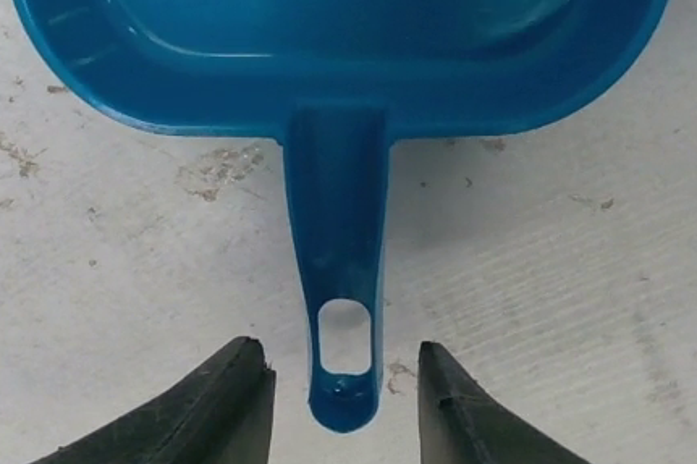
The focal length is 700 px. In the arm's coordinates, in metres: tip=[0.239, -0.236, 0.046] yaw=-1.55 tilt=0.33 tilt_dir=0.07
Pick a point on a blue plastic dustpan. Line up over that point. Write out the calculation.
Blue plastic dustpan: pixel (340, 15)
Where the gripper would land: (342, 320)
Offset right in the picture ≈ -0.001 m
Offset up in the picture ≈ 0.062 m
Picture right, in the arm's axes = (cos(yaw), sin(yaw)) = (cos(-1.55), sin(-1.55)) = (0.021, -1.000)
Picture up, in the arm's axes = (-sin(yaw), cos(yaw)) = (1.000, 0.021)
Move = offset right * picture right + offset up * picture up = -0.001 * (0.021, -1.000) + 0.062 * (1.000, 0.021) = (0.062, 0.002) m
Goal = tip + move = (0.239, -0.236) + (0.062, 0.002) = (0.301, -0.234) m
Distance to move = sqrt(0.062^2 + 0.002^2) = 0.062 m
Already lined up (within 0.02 m)? 0.062 >= 0.02, so no
